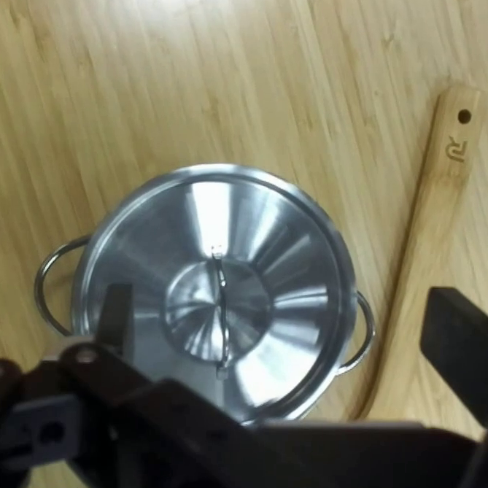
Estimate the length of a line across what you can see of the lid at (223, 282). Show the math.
Real span ≈ 11.1 cm
Opposite edges: (101, 224), (347, 341)
Span in the image = √((347 - 101)² + (341 - 224)²) = 272 px
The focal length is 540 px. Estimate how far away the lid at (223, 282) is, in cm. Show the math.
Distance = focal length · real span / span in the image = 540 · 11.1 / 272 = 22.0 cm
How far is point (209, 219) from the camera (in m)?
0.210
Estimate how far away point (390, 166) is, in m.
0.284
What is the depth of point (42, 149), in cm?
26.8
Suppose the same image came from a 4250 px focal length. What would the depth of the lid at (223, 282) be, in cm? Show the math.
Distance = focal length · real span / span in the image = 4250 · 11.1 / 272 = 173.4 cm
